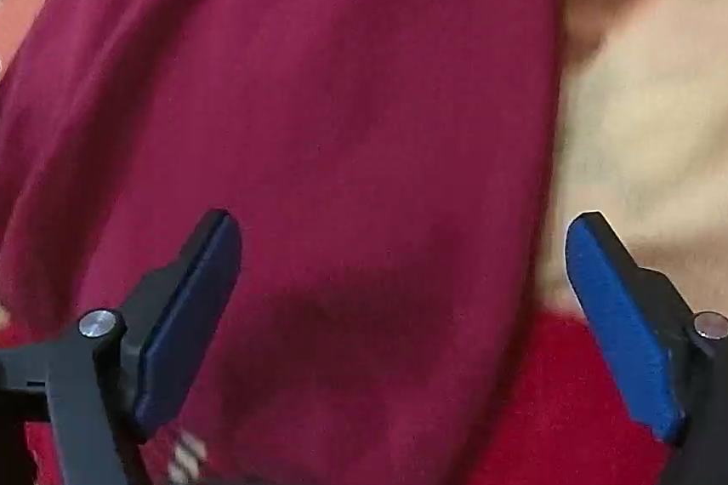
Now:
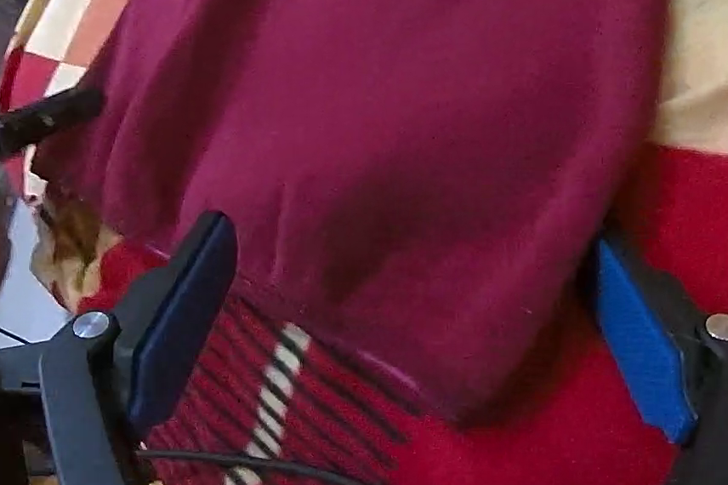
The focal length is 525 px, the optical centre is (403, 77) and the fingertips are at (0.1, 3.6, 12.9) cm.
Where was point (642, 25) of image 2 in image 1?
[524, 192]
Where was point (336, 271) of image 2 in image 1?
[228, 398]
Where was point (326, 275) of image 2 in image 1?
[218, 400]
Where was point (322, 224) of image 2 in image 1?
[221, 346]
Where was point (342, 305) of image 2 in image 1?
[239, 430]
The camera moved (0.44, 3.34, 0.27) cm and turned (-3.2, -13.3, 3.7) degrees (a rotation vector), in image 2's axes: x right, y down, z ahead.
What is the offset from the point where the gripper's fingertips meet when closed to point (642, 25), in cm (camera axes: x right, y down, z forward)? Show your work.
Same point in image 1: (524, 192)
Lens distortion: noticeable, but triangulation still works here
Without the rotation = (524, 192) rotated by (3.2, 13.3, -3.7) degrees = (667, 157)
Shift in y = 157 - 25 = 132 px
Pixels from centre = 157 - 77 = 80 px
Depth = (focal length × move down - pixels from centre × move ahead) / shift = (525 × 3.34 - 80 × 0.27) / 132 = (1753.5 - 21.6) / 132 = 1731.9 / 132 = 13.1 cm
Right of the camera ≈ 6.5 cm
Down from the camera ≈ -1.4 cm
From the fingertips = (right, down, depth) - fingertips = (6.5, -1.4, 13.1) - (0.1, 3.6, 12.9) = (6.4, -5.0, 0.2) cm
Would closing now pinch that exact spot? no
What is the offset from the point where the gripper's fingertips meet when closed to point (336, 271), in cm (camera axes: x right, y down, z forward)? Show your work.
Same point in image 1: (228, 398)
Lens distortion: too large to triangulate
Estimated depth ≈ 13.4 cm
Right of the camera ≈ -1.8 cm
Down from the camera ≈ 5.3 cm
From the fingertips = (right, down, depth) - fingertips = (-1.8, 5.3, 13.4) - (0.1, 3.6, 12.9) = (-1.9, 1.7, 0.5) cm
Would closing now pinch that exact spot? maybe
